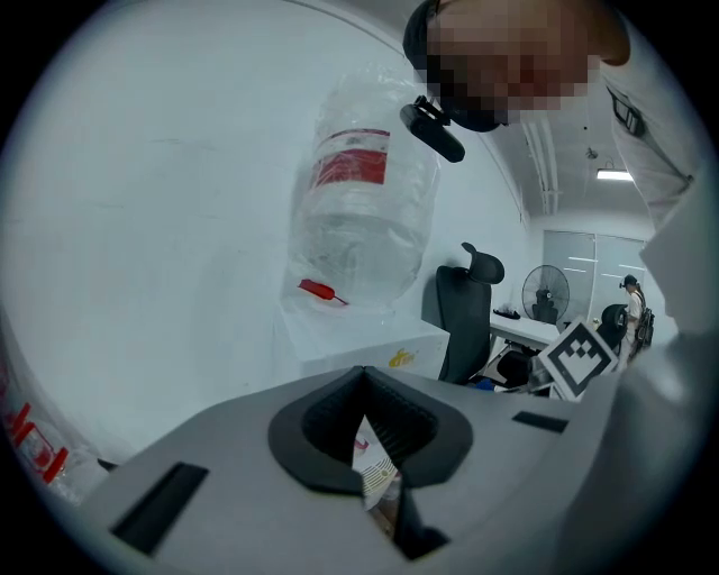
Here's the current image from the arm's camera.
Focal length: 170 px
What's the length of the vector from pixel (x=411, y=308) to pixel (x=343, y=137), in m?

0.560 metres

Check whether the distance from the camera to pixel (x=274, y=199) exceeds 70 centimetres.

No

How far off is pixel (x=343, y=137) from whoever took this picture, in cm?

20.0 centimetres

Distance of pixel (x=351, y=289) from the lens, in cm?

24.2 centimetres

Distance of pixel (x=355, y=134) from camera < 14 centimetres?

No

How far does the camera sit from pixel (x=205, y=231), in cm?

26.2 centimetres

